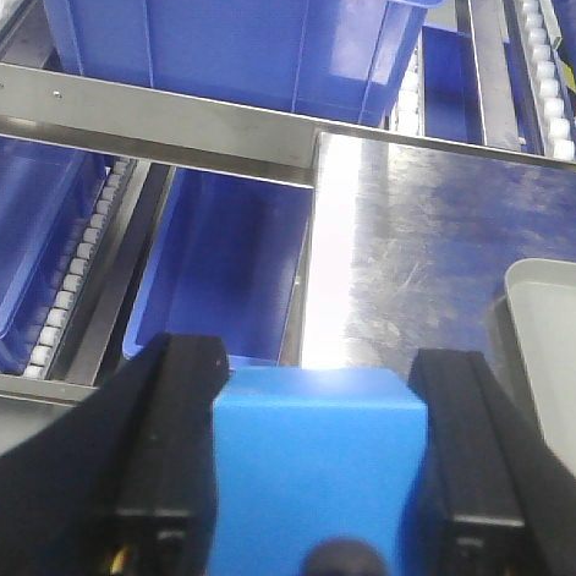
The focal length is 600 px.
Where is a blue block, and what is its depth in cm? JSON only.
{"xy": [319, 478], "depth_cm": 9.1}
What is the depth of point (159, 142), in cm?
61.8
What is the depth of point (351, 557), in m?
0.089
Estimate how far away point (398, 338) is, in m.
0.397
